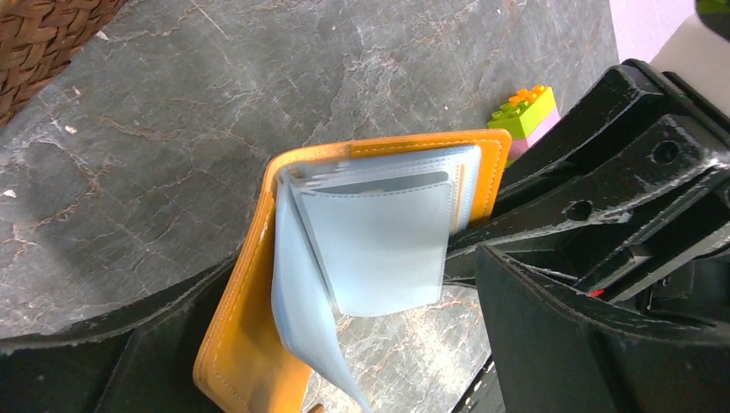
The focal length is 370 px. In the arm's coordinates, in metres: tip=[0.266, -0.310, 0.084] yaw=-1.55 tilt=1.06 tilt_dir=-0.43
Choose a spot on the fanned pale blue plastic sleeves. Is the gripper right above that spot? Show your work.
Fanned pale blue plastic sleeves: pixel (379, 242)
Where the gripper would land: (366, 254)
Error right in the image ~ 0.002 m
Error up in the image ~ 0.005 m
Image right, in the arm's axes = (cos(yaw), sin(yaw)) = (cos(-1.55), sin(-1.55)) = (0.021, -1.000)
Image up, in the arm's axes = (-sin(yaw), cos(yaw)) = (1.000, 0.021)
Move = error right * image right + error up * image up = 0.002 * (0.021, -1.000) + 0.005 * (1.000, 0.021) = (0.005, -0.002) m
Goal = tip + move = (0.266, -0.310) + (0.005, -0.002) = (0.271, -0.312) m
Length of the move = sqrt(0.005**2 + (-0.002)**2) = 0.005 m
Lined up (within 0.02 m)? 0.005 < 0.02, so yes
